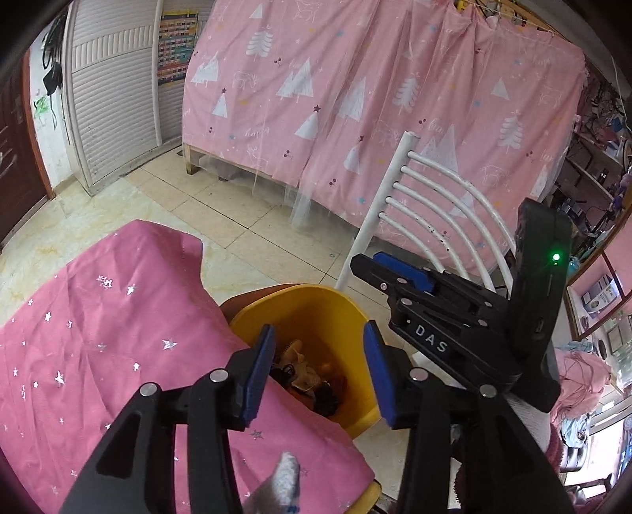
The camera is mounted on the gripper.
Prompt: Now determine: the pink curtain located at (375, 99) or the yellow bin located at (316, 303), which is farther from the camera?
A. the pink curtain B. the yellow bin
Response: A. the pink curtain

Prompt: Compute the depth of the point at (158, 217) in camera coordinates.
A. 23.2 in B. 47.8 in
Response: B. 47.8 in

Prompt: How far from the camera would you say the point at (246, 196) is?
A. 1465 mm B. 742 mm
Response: A. 1465 mm

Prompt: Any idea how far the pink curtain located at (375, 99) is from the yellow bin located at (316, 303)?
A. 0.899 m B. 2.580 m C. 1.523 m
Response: A. 0.899 m

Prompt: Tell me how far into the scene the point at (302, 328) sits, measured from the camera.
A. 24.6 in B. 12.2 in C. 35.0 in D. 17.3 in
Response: D. 17.3 in

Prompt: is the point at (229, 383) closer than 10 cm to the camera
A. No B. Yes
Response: B. Yes

